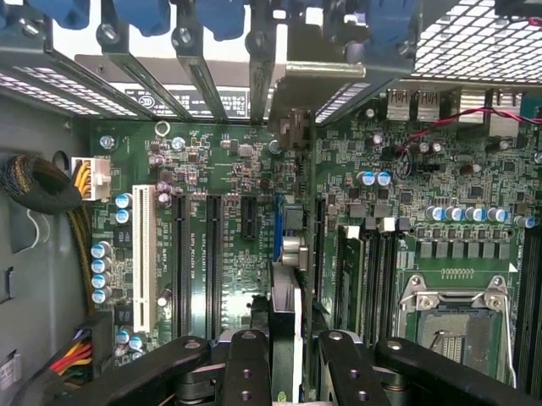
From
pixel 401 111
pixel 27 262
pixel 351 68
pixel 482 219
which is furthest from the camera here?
pixel 482 219

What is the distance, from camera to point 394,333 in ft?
0.71

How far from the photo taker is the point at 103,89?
13.0 centimetres

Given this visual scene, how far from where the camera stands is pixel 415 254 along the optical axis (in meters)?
0.21

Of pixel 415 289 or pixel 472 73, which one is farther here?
pixel 415 289

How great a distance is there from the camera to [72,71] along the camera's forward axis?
0.11 meters

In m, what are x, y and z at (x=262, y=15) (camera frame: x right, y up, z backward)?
(-0.002, 0.051, -0.089)

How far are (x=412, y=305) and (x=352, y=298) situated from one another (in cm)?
4.5

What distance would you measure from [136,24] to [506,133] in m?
0.19

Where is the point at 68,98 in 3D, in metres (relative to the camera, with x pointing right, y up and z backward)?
(-0.088, 0.047, -0.144)

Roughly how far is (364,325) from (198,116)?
0.16 m

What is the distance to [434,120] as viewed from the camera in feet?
0.62

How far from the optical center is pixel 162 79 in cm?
11.7

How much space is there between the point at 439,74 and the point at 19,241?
0.690 feet

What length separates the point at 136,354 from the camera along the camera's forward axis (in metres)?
0.20

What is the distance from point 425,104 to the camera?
0.621 feet

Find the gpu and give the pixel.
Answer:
(286, 313)

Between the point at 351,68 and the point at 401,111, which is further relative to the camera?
the point at 401,111
